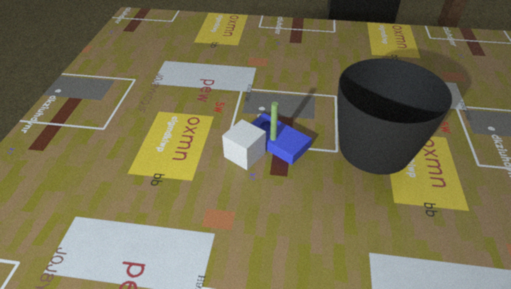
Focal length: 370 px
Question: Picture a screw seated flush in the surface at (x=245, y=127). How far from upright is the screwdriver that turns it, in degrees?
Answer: 0

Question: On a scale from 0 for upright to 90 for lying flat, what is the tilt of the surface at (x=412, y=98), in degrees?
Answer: 9

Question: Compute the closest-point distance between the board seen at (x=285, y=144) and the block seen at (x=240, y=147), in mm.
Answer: 6

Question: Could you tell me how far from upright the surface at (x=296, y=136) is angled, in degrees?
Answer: 90

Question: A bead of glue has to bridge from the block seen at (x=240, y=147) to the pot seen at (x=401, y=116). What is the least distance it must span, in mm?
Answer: 93

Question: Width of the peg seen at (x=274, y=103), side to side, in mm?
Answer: 8

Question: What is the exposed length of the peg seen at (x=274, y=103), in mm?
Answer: 60

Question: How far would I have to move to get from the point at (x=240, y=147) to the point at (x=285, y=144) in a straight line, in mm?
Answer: 68

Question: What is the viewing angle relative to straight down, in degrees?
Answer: 45

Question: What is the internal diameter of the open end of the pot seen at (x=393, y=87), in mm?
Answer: 127

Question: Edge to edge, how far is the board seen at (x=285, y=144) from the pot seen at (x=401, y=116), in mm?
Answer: 36

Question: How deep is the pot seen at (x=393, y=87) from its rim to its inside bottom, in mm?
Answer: 98

